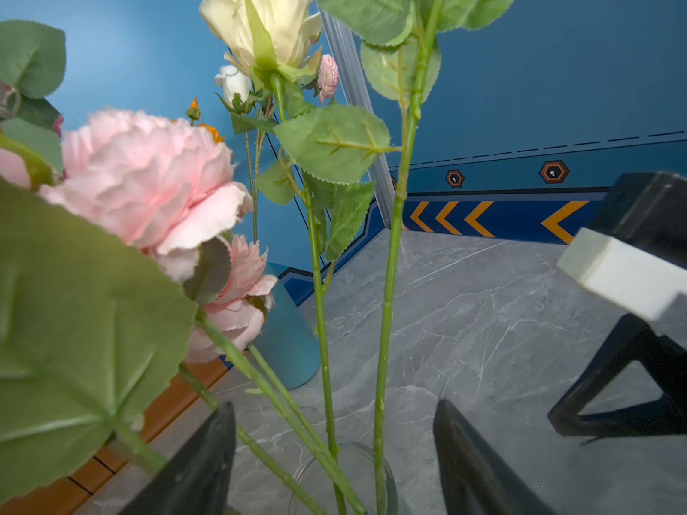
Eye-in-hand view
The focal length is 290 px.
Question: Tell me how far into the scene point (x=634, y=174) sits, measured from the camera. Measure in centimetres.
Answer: around 11.6 centimetres

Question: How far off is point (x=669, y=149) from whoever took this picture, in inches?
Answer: around 17.3 inches

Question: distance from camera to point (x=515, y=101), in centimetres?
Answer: around 53.3 centimetres

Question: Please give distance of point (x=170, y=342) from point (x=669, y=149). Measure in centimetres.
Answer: around 66.4 centimetres

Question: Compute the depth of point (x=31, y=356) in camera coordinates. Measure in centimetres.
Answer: around 7.0 centimetres

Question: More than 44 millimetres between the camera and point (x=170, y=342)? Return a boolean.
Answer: true

